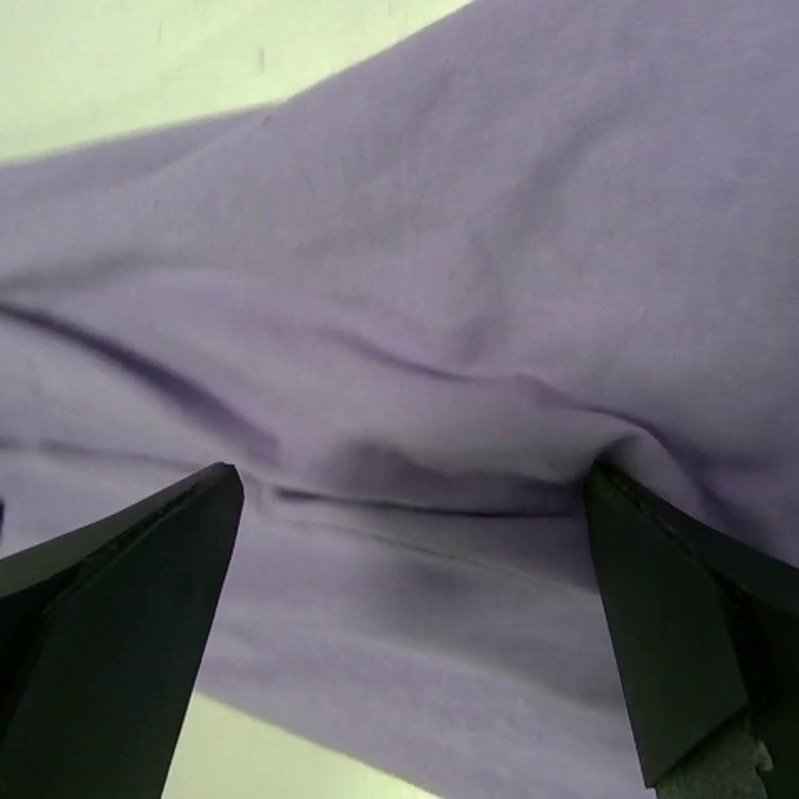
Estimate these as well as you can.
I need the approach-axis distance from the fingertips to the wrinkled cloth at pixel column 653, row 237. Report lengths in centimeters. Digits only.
2.9
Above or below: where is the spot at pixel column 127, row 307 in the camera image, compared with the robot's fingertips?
Above.
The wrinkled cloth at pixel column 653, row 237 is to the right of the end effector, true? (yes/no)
Yes.
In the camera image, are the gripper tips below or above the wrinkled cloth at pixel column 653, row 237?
Below.
